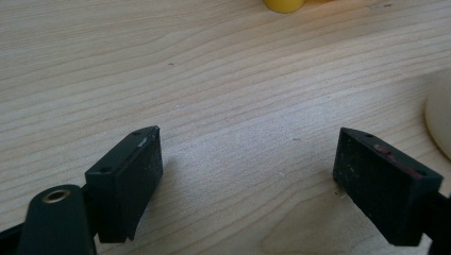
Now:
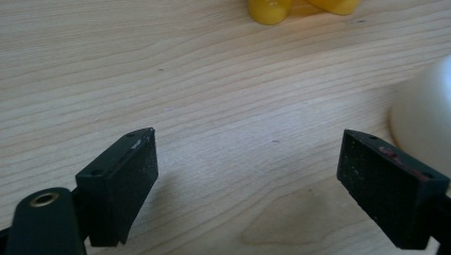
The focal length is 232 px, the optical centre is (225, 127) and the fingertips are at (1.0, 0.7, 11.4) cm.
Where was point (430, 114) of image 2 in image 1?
out of view
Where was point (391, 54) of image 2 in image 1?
[424, 41]
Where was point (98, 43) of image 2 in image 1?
[106, 37]
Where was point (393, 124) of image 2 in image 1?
[428, 119]
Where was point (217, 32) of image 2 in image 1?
[230, 22]
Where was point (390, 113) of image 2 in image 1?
[425, 106]
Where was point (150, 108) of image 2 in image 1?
[160, 105]
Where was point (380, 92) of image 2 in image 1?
[412, 84]
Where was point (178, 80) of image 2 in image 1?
[189, 74]
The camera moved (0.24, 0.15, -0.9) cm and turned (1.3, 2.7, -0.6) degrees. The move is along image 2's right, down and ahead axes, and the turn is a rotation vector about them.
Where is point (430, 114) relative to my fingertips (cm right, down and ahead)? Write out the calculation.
Match in image 1: out of view, so can't triangulate
Depth ≈ 10.1 cm
Right of the camera = (x - centre x) * depth / focal length = (430 - 225) * 10.1 / 232 = 8.9 cm
Down from the camera = (y - centre y) * depth / focal length = (114 - 127) * 10.1 / 232 = -0.6 cm
From the fingertips = (right, down, depth) - fingertips = (8.9, -0.6, 10.1) - (1.0, 0.7, 11.4) = (7.9, -1.3, -1.3) cm
Between the fingers? no
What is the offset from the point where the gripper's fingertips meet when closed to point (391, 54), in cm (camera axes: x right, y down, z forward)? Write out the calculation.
Match in image 1: (424, 41)
Lens distortion: small
With the camera's turn undone = (424, 41) rotated by (-1.3, -2.7, 0.6) degrees = (405, 52)
Parallax in x = 405 - 391 = 14 px
Pixels from centre = 405 - 225 = 180 px
Depth = (focal length * move right - pixels from centre * move ahead) / parallax = (232 * 0.24 - 180 * (-0.9)) / 14 = (55.68 - (-162)) / 14 = 217.68 / 14 = 15.5 cm
Right of the camera ≈ 11.2 cm
Down from the camera ≈ -5.0 cm
From the fingertips = (right, down, depth) - fingertips = (11.2, -5.0, 15.5) - (1.0, 0.7, 11.4) = (10.2, -5.7, 4.1) cm
Between the fingers? no
